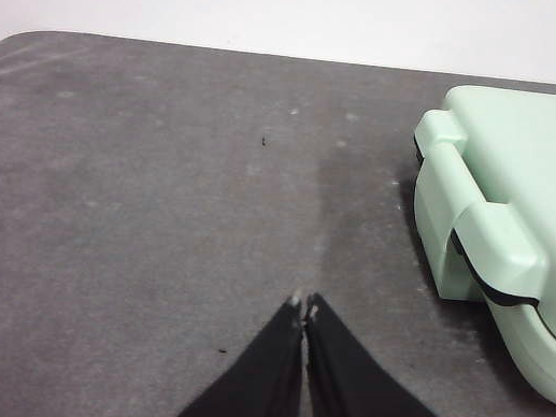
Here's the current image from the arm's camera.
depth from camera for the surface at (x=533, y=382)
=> 0.222 metres.
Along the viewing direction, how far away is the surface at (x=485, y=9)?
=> 0.649 metres from the camera.
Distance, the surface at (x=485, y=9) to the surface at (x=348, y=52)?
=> Roughly 0.193 metres.
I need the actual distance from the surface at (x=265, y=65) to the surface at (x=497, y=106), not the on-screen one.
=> It comes to 0.376 metres.
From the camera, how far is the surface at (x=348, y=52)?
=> 0.692 metres from the camera.
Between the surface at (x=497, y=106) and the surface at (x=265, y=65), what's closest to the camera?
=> The surface at (x=497, y=106) is nearer the lens.
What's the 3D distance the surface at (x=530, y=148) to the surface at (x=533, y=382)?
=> About 0.138 metres.
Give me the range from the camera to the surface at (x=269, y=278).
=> The depth is 0.306 metres.
